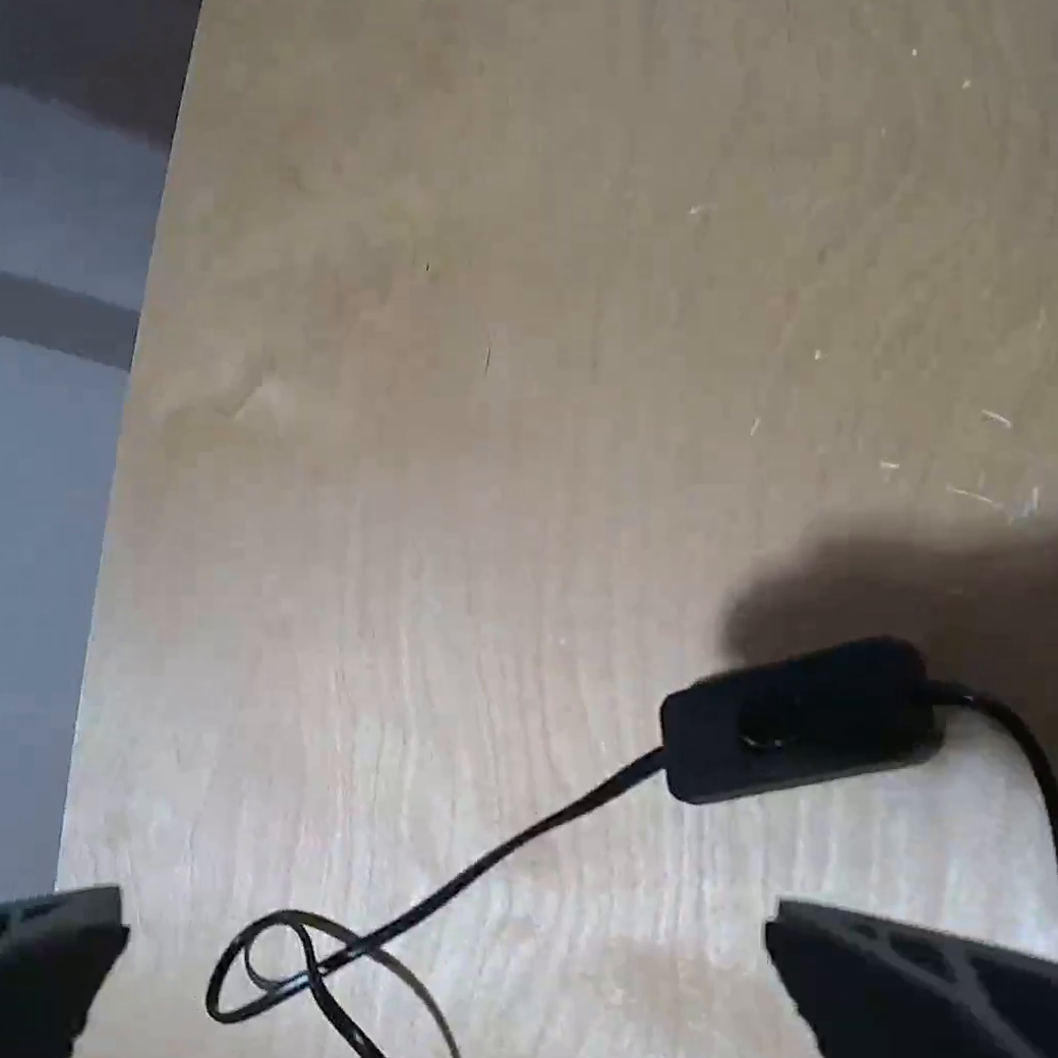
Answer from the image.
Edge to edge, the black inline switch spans 2.6 centimetres.
